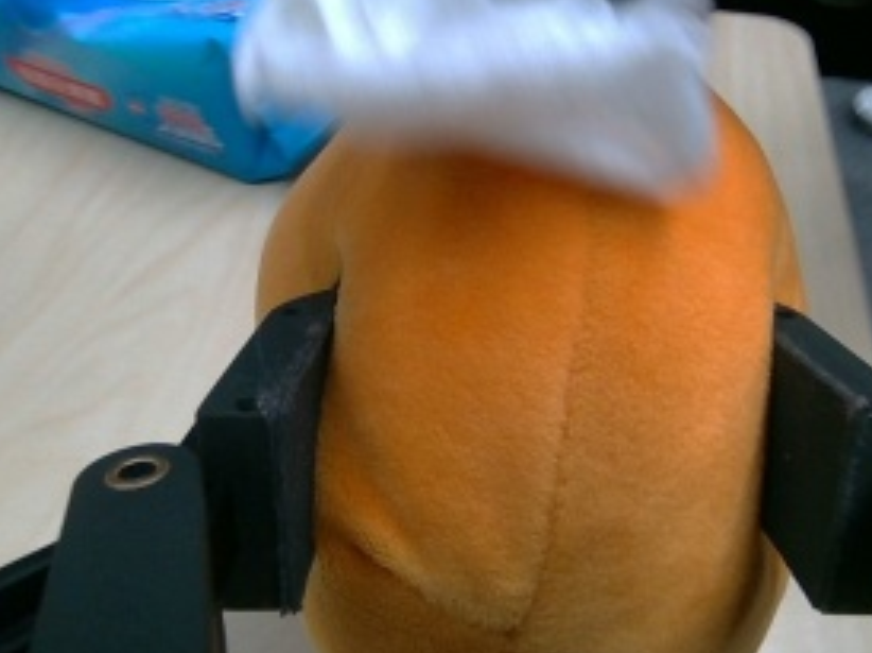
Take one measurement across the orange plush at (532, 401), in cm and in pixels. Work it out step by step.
True size ≈ 5.2 cm
Opposite edges: (321, 418), (766, 384)
Size in pixels = √((766 − 321)² + (418 − 384)²) = 446 px
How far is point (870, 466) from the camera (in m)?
0.070
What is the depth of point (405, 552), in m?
0.074
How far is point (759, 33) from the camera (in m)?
0.373
